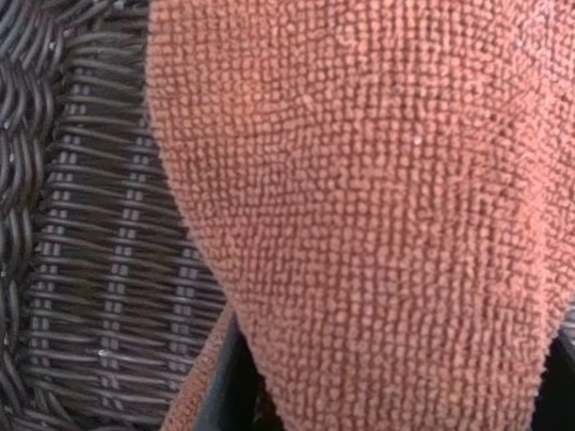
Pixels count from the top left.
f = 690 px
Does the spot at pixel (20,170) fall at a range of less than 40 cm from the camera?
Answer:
Yes
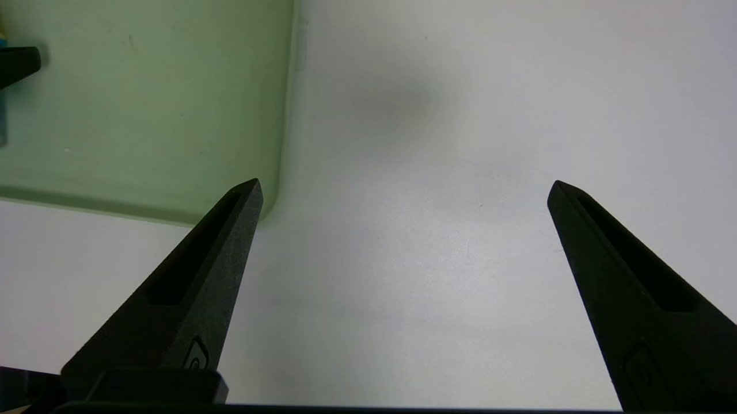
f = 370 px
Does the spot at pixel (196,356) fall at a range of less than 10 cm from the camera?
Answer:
Yes
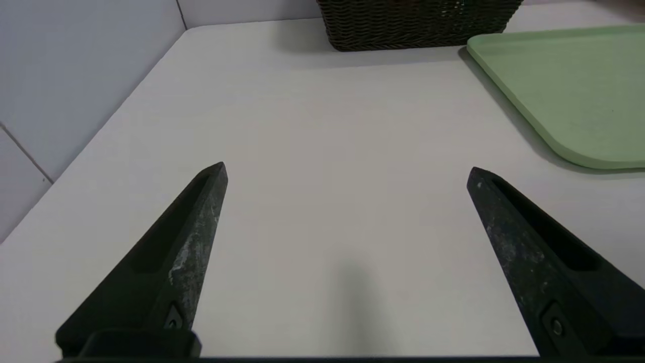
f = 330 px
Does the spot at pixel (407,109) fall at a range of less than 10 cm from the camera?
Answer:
No
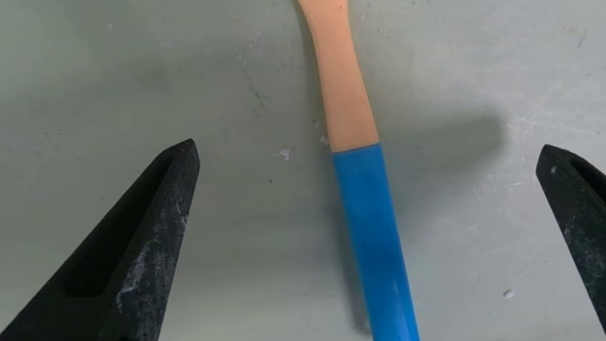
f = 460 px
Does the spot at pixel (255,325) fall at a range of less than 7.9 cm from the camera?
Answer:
No
